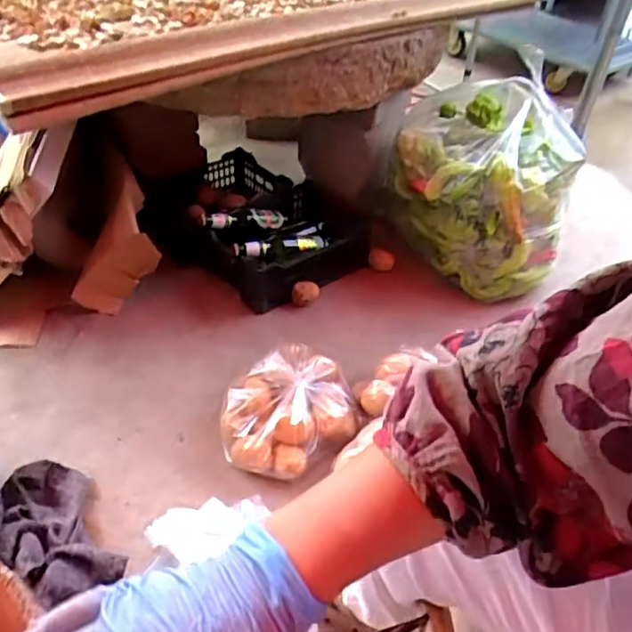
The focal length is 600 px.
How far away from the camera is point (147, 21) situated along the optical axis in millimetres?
1070

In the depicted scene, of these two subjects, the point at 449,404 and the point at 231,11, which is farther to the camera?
the point at 231,11

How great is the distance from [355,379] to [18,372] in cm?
61.3

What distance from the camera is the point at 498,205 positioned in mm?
1164

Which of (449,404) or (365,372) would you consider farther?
(365,372)

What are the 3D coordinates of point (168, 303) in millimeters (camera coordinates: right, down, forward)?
(-300, -26, 1226)

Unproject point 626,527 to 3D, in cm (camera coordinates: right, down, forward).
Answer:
(17.3, 11.8, 33.5)

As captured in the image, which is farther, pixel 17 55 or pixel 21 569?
pixel 17 55

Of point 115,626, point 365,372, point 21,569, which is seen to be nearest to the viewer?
point 115,626

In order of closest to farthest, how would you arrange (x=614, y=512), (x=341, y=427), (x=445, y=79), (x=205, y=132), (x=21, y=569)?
1. (x=614, y=512)
2. (x=21, y=569)
3. (x=341, y=427)
4. (x=205, y=132)
5. (x=445, y=79)

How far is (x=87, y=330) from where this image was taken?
1.182m

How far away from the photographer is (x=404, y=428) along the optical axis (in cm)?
36.2

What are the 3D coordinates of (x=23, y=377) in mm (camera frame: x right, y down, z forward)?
(-529, 112, 1088)

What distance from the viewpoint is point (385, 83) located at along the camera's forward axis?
3.565 feet

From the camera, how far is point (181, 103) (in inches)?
42.84

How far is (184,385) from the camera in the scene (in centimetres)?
110.0

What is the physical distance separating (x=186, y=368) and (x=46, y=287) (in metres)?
0.324

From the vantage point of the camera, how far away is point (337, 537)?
1.073 feet

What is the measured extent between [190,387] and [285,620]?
32.87 inches

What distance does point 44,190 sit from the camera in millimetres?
1028

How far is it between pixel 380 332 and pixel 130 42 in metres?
0.703

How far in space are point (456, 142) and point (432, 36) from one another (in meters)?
0.194

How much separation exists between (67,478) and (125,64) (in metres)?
0.656
